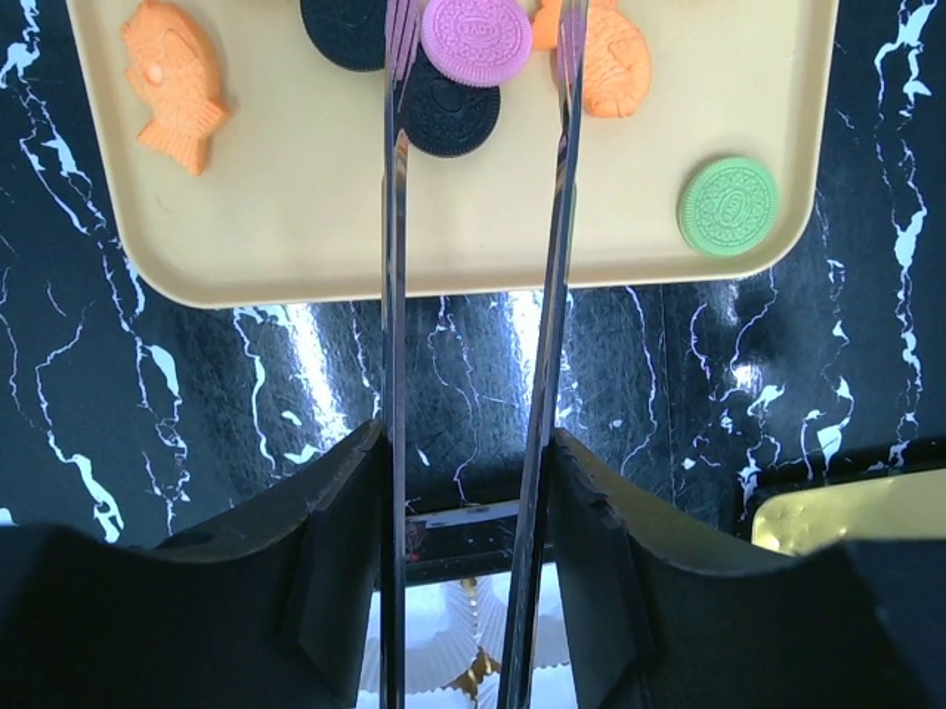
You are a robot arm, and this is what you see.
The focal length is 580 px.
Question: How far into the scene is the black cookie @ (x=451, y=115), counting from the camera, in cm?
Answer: roughly 24.1cm

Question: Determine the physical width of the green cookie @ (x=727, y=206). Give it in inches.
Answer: roughly 1.8in

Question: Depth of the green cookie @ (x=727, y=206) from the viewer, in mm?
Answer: roughly 262mm

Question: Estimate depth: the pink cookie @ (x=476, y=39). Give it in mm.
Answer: roughly 223mm

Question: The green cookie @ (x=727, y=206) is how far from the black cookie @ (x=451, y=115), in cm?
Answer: roughly 13.1cm

